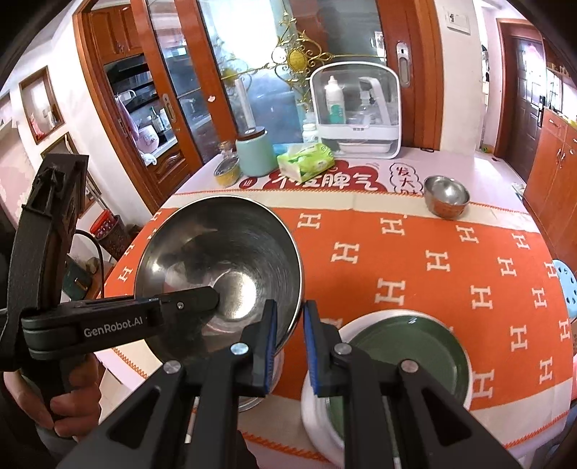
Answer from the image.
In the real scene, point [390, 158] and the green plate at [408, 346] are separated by 55.5cm, point to point.
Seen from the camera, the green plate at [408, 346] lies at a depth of 21.5cm.
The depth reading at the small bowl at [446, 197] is 38.4cm.
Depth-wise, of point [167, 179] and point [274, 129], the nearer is point [274, 129].
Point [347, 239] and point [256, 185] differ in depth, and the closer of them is point [347, 239].
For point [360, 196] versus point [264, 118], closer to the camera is point [360, 196].
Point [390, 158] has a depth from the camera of 57.6cm.
